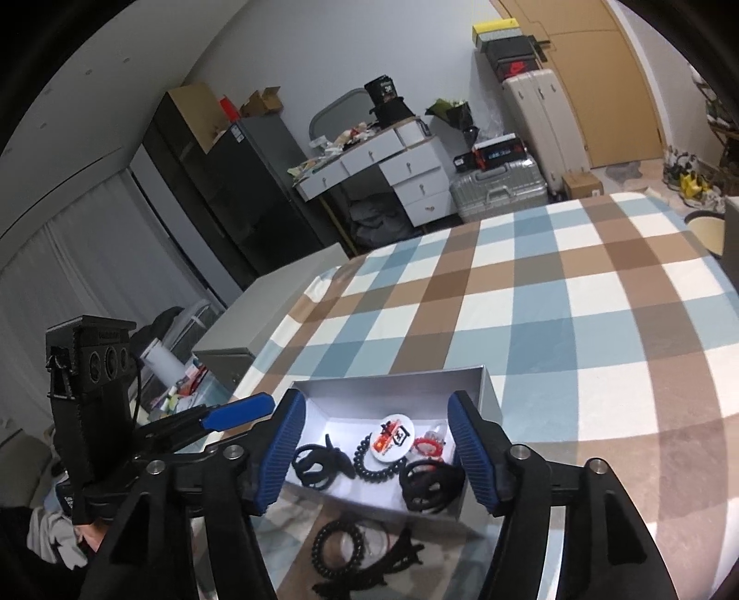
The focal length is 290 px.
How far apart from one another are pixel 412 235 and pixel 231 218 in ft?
5.216

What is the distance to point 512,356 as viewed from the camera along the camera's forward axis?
23.4 centimetres

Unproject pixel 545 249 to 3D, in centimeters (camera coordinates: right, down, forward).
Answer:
(22.2, -9.4, 32.1)

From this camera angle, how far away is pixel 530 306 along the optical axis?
266 millimetres

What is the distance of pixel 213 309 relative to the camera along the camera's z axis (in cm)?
165.7

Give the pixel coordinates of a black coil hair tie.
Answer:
[342,549]

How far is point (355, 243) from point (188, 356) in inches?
55.56

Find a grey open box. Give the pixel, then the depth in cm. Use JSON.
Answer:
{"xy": [490, 393], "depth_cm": 16.3}

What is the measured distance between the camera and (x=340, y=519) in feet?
0.597

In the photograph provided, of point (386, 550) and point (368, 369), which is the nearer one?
point (386, 550)

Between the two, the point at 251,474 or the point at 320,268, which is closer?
the point at 251,474

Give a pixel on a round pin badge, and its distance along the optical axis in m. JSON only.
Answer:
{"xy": [391, 436], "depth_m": 0.217}

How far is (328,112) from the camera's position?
1.664 m

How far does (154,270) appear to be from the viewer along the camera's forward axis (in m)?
2.501

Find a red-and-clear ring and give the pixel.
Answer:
(432, 443)

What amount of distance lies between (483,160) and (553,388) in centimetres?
128.3

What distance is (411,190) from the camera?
5.138 feet

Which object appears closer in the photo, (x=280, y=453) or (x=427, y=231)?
(x=280, y=453)

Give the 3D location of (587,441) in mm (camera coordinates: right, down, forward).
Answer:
(142, 82, 140)

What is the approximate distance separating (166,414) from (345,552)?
978mm

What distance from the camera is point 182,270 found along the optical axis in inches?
108.54
